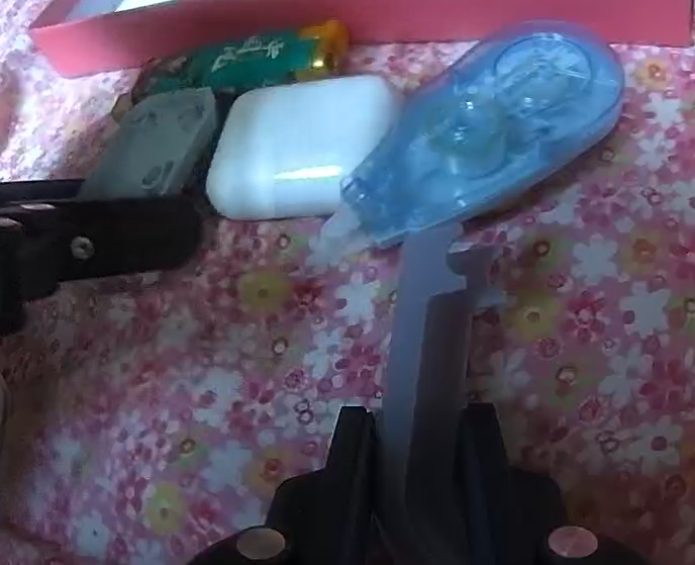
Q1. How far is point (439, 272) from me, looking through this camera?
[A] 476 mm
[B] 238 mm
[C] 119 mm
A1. [C] 119 mm

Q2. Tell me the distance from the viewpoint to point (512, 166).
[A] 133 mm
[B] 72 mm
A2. [A] 133 mm

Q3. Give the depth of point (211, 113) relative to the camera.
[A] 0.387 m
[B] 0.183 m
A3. [B] 0.183 m

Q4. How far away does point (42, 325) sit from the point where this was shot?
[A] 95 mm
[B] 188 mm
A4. [B] 188 mm

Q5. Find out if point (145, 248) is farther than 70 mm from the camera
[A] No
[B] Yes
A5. [B] Yes

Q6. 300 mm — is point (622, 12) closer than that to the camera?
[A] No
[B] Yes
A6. [B] Yes

